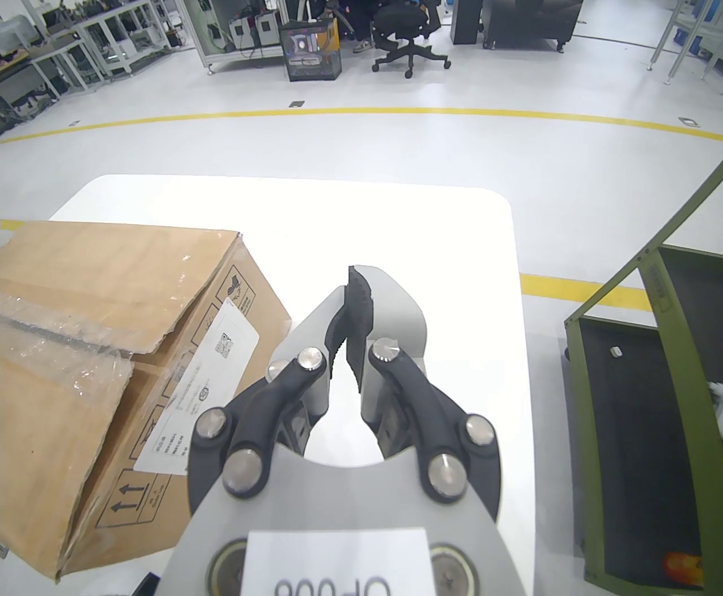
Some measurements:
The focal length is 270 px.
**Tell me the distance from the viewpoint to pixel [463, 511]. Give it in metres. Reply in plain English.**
In camera coordinates, pixel [463, 511] has a depth of 0.051 m.

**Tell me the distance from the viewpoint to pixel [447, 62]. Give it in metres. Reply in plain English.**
In camera coordinates, pixel [447, 62] has a depth of 2.311 m.

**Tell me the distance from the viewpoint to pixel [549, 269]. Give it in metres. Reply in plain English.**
In camera coordinates, pixel [549, 269] has a depth of 1.113 m.

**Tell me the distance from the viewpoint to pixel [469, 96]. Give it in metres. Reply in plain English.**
In camera coordinates, pixel [469, 96] has a depth of 2.067 m.

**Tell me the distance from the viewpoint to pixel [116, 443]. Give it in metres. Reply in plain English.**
In camera coordinates, pixel [116, 443] has a depth of 0.153 m.

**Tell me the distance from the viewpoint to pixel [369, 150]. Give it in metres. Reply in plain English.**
In camera coordinates, pixel [369, 150] has a depth of 1.719 m.

